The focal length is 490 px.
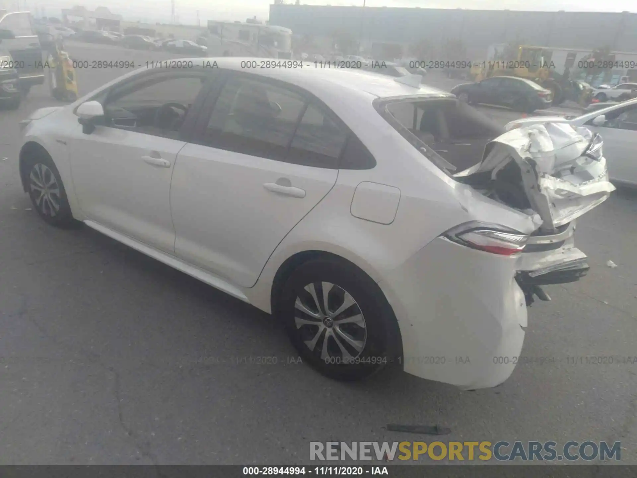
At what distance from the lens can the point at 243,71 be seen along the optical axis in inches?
128

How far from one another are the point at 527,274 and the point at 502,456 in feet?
3.14

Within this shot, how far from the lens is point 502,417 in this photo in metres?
2.80

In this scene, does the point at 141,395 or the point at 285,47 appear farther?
the point at 285,47

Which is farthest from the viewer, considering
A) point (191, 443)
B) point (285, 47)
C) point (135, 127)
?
point (285, 47)

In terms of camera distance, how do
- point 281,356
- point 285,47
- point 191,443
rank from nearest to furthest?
1. point 191,443
2. point 281,356
3. point 285,47

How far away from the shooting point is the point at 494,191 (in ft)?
8.49

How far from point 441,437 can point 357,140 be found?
1.65 m

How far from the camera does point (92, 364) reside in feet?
9.51

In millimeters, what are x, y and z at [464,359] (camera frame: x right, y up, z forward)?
(730, -605, 2467)

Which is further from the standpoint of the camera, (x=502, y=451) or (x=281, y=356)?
(x=281, y=356)

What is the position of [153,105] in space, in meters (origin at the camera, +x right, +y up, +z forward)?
(-1.41, 1.14, 4.22)

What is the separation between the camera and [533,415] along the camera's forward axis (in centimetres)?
283

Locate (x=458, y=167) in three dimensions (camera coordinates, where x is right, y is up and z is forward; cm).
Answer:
(80, 41, 281)

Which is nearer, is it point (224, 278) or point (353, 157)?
point (353, 157)

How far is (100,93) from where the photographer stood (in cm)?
402

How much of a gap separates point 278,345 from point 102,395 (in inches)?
42.8

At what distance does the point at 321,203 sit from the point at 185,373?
4.24 ft

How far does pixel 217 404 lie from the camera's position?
2.69m

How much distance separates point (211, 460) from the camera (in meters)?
2.36

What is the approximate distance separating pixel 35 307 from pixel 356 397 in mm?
2294

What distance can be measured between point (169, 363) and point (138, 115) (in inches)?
79.4

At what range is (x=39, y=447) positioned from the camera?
7.64ft
